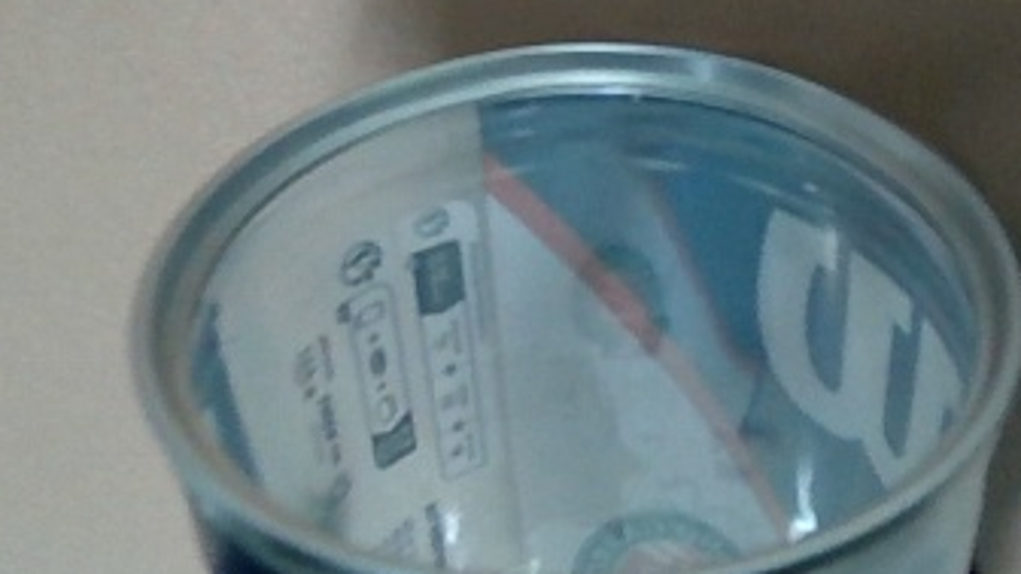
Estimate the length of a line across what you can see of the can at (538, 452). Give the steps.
Physical size ≈ 6.5 cm
Edges: (168, 452), (986, 452)
Size in pixels = 986 − 168 = 818 px
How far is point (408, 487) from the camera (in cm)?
14.5
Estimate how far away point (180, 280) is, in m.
0.112
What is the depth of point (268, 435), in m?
0.124
